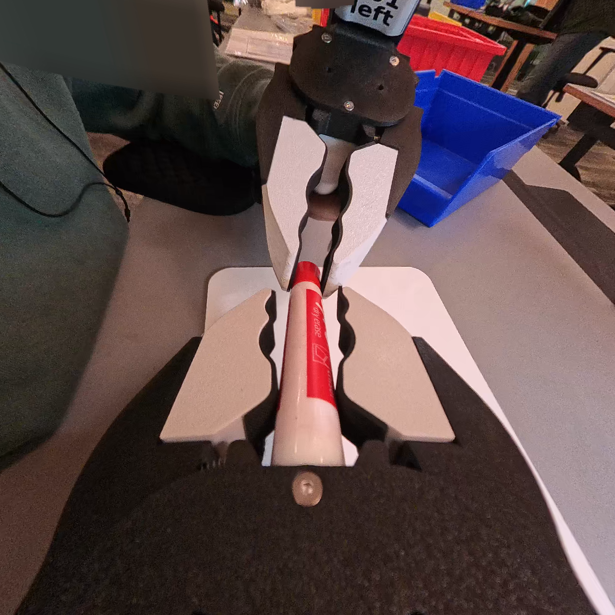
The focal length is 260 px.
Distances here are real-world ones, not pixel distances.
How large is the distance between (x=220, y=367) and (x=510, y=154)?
447 mm

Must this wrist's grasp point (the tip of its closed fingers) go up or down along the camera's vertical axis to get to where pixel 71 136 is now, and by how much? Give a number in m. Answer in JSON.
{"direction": "up", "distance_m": 0.128}

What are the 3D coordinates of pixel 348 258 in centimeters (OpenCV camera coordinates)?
(2.2, -2.6, 13.8)

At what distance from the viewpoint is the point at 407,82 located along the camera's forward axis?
0.149 meters

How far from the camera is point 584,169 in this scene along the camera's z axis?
9.076ft

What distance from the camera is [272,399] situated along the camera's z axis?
0.072 metres

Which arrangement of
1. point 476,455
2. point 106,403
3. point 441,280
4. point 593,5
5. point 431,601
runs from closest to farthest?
point 431,601 < point 476,455 < point 106,403 < point 441,280 < point 593,5

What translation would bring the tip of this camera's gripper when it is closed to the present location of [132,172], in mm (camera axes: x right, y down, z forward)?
(-198, -144, 148)

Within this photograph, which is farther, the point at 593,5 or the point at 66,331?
the point at 593,5

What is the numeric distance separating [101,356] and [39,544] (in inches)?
4.00

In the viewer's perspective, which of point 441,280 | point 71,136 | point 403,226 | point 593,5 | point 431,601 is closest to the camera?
point 431,601

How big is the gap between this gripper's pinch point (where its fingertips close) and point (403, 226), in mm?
252

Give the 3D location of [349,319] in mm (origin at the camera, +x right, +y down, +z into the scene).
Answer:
(17, 5, 102)

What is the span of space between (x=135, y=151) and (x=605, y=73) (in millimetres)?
5708

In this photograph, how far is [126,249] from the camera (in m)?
0.248

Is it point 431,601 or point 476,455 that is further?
point 476,455

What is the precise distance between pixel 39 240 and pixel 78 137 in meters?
0.112

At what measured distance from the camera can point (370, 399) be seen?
7.1 cm

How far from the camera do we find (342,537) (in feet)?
0.143

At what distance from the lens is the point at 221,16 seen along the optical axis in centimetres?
295.9

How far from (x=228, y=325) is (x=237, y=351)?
0.053ft

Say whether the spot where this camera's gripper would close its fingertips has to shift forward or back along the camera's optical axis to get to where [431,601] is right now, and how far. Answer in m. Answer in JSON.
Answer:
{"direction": "back", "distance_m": 0.107}

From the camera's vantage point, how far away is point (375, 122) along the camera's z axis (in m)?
0.145

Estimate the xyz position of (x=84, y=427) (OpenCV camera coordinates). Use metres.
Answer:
(-0.138, 0.074, 0.160)

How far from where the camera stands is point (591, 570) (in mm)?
154

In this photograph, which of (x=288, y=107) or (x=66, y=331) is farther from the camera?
(x=66, y=331)

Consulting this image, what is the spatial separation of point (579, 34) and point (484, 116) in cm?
284.1
